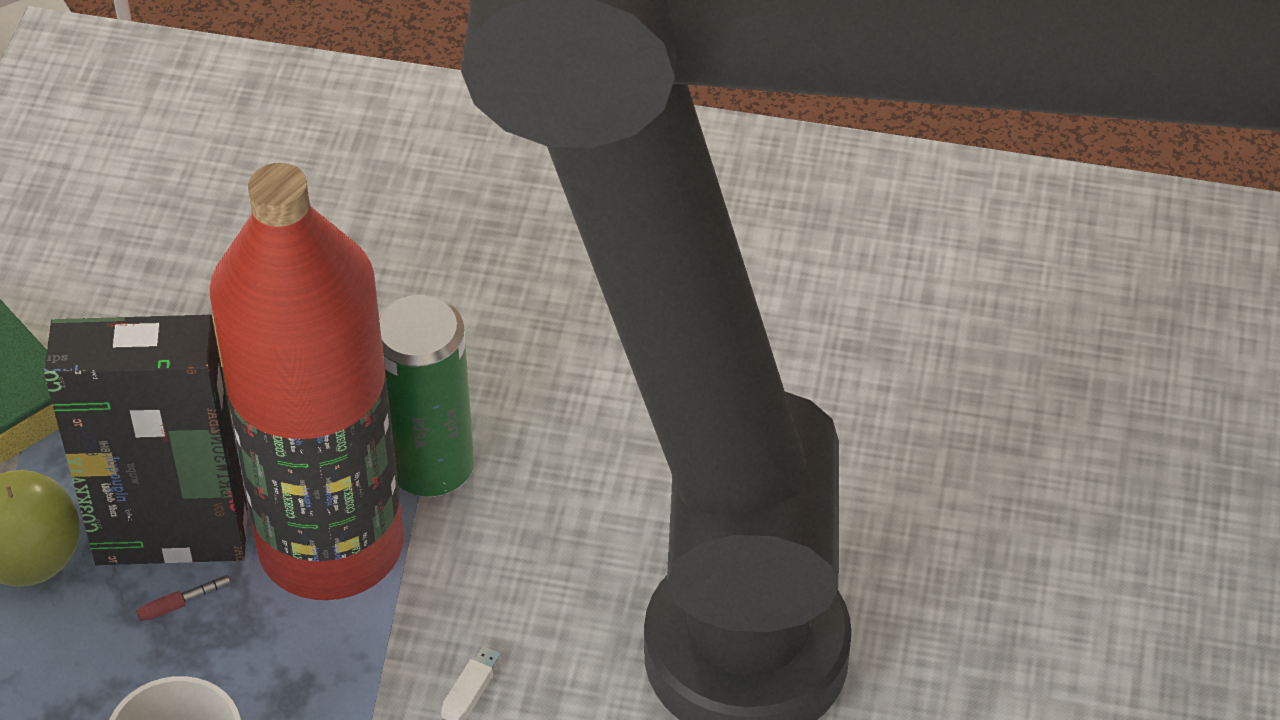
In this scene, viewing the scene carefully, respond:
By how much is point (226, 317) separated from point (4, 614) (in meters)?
0.28

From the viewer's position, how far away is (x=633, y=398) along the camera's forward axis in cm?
169.5

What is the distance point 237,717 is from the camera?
1440 millimetres

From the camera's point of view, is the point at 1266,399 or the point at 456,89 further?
the point at 456,89

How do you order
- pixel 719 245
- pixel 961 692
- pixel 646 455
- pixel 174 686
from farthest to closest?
1. pixel 646 455
2. pixel 961 692
3. pixel 174 686
4. pixel 719 245

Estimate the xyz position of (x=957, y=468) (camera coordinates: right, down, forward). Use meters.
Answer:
(0.195, 0.066, 1.661)

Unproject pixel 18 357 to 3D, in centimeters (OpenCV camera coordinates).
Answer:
(-38.4, -0.2, 167.3)

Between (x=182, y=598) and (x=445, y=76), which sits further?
(x=445, y=76)

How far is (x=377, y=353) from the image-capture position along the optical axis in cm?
147.4

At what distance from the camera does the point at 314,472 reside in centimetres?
150.1

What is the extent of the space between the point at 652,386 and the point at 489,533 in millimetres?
318

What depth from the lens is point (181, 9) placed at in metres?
2.79

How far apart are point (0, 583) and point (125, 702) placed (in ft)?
0.64

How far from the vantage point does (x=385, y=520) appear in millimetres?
1572

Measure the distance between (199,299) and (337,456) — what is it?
0.29 metres

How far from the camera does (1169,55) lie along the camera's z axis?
46.08 inches

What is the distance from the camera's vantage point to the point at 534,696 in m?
1.56

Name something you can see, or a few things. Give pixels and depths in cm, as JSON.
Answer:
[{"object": "box", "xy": [148, 438], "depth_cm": 152.0}, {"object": "USB stick", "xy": [470, 685], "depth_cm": 155.0}]
